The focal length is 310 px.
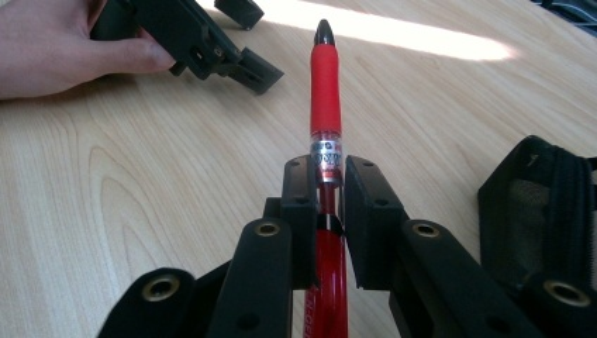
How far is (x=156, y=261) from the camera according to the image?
6.74 inches

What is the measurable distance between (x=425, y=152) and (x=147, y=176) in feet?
0.642

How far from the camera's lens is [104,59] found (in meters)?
0.197

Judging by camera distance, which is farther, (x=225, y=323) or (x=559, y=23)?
(x=559, y=23)

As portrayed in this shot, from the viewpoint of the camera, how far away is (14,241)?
172mm

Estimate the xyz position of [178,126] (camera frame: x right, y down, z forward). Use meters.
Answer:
(-0.088, -0.031, 0.223)

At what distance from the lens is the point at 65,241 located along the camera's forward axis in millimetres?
174

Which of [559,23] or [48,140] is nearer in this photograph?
[48,140]

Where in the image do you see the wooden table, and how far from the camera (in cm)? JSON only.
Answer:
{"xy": [140, 183], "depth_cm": 19.6}

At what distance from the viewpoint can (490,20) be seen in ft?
1.084

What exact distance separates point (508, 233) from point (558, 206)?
25 millimetres

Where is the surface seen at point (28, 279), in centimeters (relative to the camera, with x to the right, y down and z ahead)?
(-14.3, 5.9, 16.2)

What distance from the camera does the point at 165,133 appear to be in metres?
0.219

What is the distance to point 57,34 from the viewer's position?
190 mm

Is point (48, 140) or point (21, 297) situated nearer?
point (21, 297)

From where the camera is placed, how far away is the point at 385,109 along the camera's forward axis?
0.247 metres

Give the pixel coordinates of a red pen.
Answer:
(324,90)

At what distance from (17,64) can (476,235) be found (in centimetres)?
30.2

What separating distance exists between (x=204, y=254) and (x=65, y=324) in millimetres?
73
